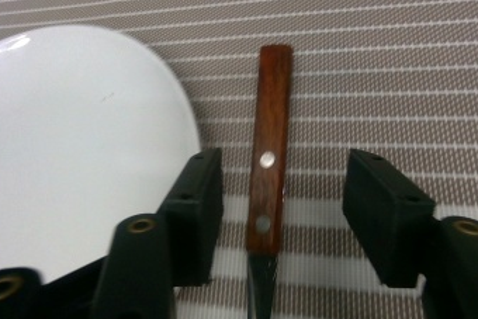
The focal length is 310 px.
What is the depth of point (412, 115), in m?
0.132
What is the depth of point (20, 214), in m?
0.151
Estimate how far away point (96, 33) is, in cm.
16.4
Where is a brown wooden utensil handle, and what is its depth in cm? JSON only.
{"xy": [270, 146], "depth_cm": 13.2}
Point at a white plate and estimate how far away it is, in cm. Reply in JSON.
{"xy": [78, 135], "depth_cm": 16.0}
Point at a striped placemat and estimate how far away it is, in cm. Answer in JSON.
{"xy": [422, 77], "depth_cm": 13.7}
